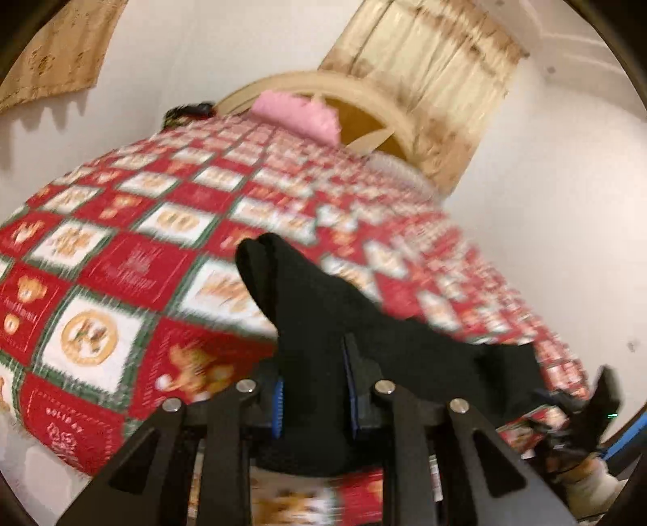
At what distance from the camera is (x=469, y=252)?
91.6 centimetres

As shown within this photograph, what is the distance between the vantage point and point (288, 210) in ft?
1.40

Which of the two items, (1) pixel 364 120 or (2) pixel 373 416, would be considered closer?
(2) pixel 373 416

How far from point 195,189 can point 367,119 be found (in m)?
1.66

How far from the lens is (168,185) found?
1.075ft

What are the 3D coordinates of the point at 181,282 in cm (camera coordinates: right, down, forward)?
(-12.8, 0.6, 21.2)

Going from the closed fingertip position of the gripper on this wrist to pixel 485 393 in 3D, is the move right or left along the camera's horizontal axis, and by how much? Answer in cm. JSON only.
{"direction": "right", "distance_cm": 22.4}

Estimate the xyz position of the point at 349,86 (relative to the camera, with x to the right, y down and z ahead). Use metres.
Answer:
(0.241, -1.352, 1.374)

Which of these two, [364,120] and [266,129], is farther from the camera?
[364,120]

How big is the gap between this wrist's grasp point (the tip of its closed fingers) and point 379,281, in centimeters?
26.8

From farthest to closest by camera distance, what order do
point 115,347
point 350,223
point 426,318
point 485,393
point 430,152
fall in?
point 430,152, point 350,223, point 426,318, point 485,393, point 115,347

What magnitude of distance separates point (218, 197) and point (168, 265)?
0.614 feet

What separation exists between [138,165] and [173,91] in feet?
5.51

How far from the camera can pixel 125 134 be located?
3.440ft

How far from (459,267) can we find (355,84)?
5.024 feet

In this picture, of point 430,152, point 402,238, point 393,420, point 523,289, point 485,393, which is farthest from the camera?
point 430,152

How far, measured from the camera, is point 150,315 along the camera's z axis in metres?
0.17

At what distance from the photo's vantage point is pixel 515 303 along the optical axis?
695mm

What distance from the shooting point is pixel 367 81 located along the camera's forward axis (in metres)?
1.38

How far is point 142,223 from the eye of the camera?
0.24 meters

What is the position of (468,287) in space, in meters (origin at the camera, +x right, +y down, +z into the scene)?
(0.395, 0.028, 0.553)

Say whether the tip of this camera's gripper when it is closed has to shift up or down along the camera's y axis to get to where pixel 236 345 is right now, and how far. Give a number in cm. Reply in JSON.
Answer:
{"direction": "down", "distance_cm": 2.3}

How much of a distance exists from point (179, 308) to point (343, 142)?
179.8 centimetres

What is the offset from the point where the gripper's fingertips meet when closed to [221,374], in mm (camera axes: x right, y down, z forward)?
(-71, 40, 37)

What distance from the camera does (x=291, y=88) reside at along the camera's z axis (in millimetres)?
1357

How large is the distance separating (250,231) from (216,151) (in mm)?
358

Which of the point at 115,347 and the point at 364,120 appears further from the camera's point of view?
the point at 364,120
